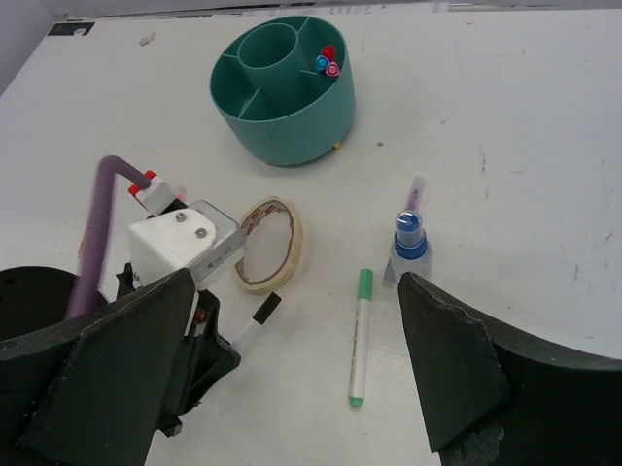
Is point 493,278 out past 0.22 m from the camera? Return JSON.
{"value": true}
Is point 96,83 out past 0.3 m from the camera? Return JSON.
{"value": true}
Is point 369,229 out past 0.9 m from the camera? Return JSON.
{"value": false}
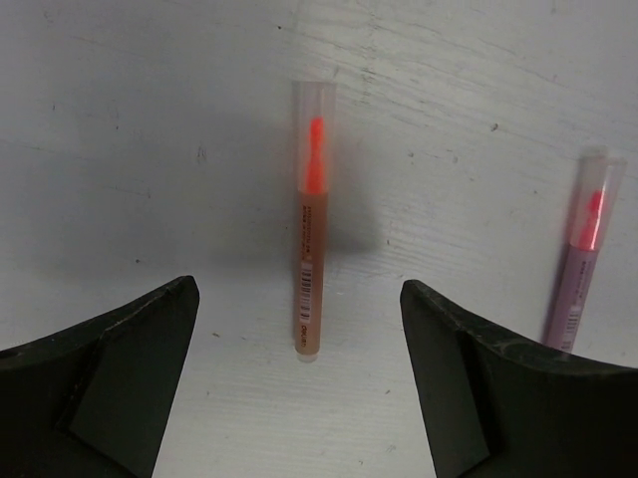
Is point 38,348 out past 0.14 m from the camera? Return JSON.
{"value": false}
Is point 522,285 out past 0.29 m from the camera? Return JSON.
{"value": false}
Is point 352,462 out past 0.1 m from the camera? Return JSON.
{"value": true}
